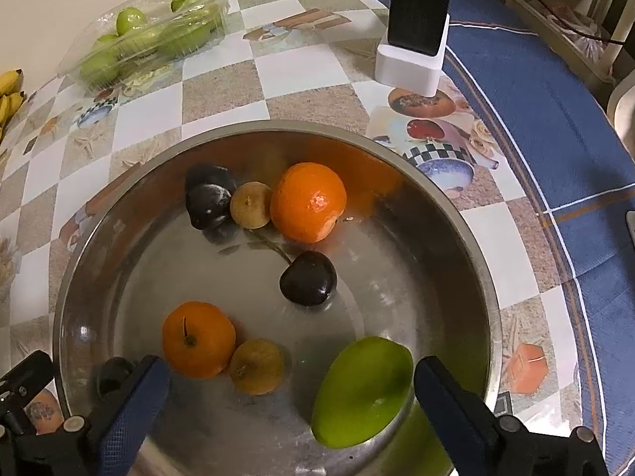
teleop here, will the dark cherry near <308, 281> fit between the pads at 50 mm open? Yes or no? Yes
